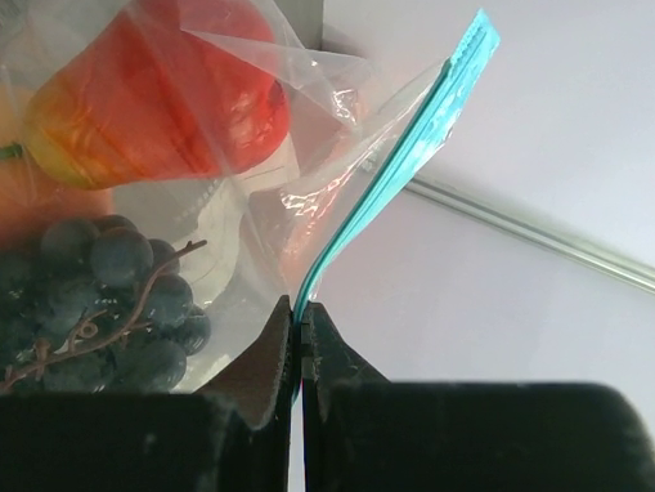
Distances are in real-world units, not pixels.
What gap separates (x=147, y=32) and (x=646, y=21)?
1.649 ft

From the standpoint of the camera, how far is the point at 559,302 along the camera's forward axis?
88.4 centimetres

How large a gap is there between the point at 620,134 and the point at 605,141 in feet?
0.07

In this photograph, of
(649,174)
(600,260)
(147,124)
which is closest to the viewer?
(147,124)

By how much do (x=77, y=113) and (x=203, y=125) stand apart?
0.151 feet

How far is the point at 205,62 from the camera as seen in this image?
191mm

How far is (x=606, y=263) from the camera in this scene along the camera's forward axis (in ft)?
2.91

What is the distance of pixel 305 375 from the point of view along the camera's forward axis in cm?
9.5

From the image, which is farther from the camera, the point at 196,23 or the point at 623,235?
the point at 623,235

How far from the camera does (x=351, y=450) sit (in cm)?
3.3

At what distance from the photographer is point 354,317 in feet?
2.82

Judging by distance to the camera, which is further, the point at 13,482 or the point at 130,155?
the point at 130,155

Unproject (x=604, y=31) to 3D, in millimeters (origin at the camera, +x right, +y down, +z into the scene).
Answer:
(283, -219, 522)

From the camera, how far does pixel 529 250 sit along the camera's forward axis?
2.990 feet

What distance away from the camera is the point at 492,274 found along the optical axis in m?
0.89

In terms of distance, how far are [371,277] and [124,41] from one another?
72.1cm

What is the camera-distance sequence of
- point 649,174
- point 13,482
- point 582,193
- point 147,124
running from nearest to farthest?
1. point 13,482
2. point 147,124
3. point 649,174
4. point 582,193

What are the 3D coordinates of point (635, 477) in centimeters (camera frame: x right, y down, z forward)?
(1.9, 1.4, 3.1)

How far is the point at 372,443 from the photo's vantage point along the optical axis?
3.2 centimetres

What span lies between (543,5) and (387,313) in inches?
20.12

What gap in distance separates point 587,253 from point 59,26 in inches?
34.72

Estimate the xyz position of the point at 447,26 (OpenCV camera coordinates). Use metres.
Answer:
(0.141, -0.260, 0.601)

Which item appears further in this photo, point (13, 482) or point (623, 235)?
point (623, 235)
